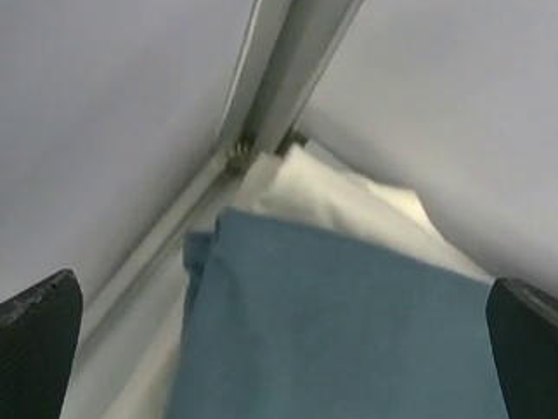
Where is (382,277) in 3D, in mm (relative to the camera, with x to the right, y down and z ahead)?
(42, 28, 277)

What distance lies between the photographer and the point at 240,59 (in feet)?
0.798

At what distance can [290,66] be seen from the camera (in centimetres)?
26.9

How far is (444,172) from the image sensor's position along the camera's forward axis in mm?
303

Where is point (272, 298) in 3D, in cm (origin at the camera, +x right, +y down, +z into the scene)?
(-0.2, 3.5, 26.8)

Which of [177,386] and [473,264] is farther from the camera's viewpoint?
[473,264]

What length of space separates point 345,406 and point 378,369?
19mm

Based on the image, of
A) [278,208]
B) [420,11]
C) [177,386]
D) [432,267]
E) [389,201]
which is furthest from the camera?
[389,201]

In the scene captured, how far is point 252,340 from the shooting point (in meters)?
0.263

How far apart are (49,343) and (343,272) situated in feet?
0.523

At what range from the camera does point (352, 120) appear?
31.3cm

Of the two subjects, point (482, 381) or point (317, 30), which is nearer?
point (317, 30)

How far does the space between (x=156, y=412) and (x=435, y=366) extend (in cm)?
11.4

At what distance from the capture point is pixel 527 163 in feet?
0.856

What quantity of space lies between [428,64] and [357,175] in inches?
3.71

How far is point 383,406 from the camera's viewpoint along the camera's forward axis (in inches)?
10.32

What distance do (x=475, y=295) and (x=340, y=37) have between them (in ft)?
0.389

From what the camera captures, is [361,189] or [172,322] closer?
[172,322]

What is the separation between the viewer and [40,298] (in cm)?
13.1

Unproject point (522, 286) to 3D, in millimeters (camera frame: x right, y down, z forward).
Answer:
(49, 16, 135)

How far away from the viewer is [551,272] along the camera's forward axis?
1.035ft

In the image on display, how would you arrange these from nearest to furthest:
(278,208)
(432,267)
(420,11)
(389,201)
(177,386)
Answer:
(420,11), (177,386), (432,267), (278,208), (389,201)

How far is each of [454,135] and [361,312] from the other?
0.082 meters
